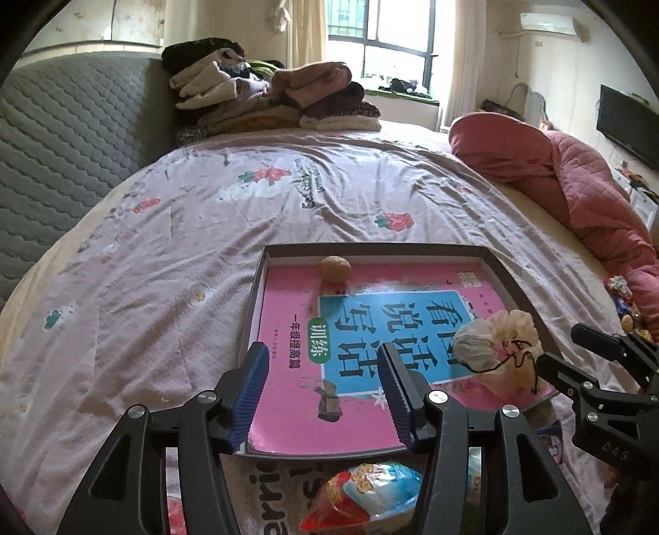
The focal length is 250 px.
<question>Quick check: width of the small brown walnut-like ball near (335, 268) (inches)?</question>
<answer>1.3</answer>
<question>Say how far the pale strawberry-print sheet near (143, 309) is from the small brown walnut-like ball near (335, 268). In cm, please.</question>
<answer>22.7</answer>
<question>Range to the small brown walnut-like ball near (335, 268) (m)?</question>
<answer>0.276</answer>
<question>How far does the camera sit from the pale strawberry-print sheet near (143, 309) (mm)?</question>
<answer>236</answer>
